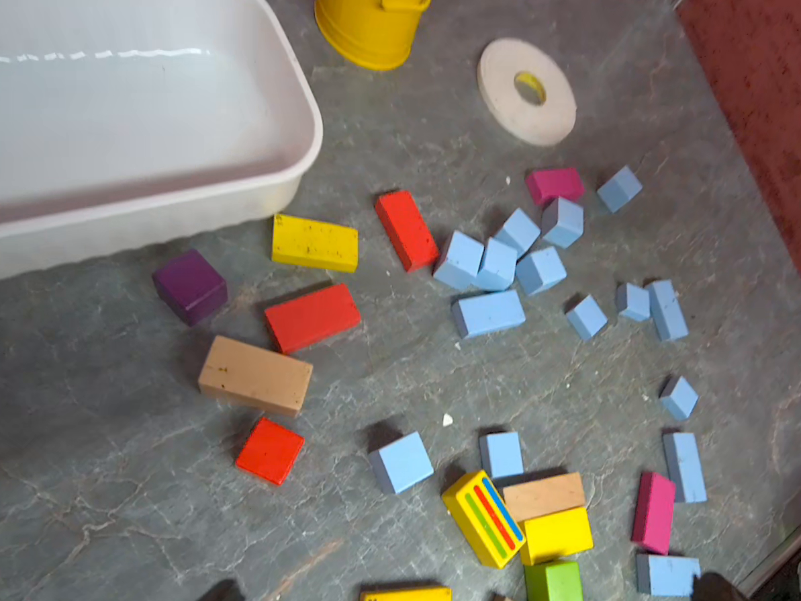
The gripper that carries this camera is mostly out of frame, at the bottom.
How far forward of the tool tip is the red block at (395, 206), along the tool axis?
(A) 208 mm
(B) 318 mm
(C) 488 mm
B
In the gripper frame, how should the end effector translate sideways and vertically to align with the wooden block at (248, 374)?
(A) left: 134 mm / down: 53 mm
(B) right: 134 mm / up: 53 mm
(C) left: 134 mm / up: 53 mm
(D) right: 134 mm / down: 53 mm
A
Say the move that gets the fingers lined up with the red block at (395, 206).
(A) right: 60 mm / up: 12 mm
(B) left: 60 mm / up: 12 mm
B
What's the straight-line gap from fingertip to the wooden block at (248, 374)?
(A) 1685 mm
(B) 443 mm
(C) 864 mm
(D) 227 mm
D
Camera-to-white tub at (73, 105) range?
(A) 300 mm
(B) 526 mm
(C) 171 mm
A
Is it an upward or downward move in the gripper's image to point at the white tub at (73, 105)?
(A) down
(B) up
B
